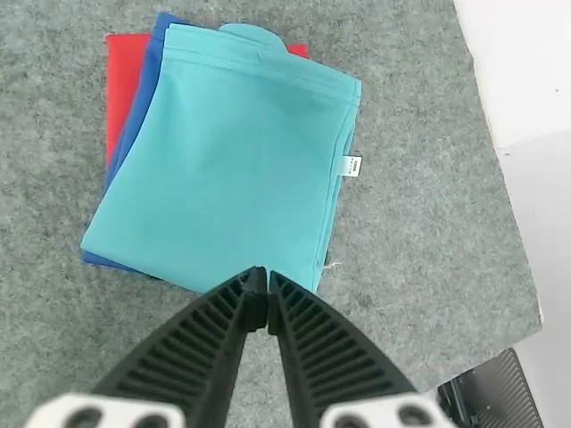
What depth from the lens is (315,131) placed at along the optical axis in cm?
26.0

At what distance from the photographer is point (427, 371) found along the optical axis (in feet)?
1.247

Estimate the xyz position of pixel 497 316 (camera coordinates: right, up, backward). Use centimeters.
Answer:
(20.8, -10.4, -41.4)

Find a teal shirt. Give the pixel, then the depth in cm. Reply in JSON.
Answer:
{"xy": [223, 152], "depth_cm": 25.6}

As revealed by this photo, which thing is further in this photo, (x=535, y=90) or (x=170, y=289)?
(x=535, y=90)

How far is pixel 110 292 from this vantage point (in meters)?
0.290

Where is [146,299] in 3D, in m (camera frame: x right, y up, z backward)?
(-0.109, -0.062, -0.298)

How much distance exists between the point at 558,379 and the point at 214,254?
87.8 cm

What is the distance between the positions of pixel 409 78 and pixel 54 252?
34.1cm

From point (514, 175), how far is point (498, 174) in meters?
0.027

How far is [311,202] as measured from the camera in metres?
0.252

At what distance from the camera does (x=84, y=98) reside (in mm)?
293

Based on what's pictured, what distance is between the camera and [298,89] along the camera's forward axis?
258 millimetres

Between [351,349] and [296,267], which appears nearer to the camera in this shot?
[351,349]

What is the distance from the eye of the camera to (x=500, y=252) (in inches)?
16.60

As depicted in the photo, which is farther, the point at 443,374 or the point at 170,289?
the point at 443,374

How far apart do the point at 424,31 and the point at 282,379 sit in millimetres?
356

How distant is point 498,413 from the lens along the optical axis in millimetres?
1001
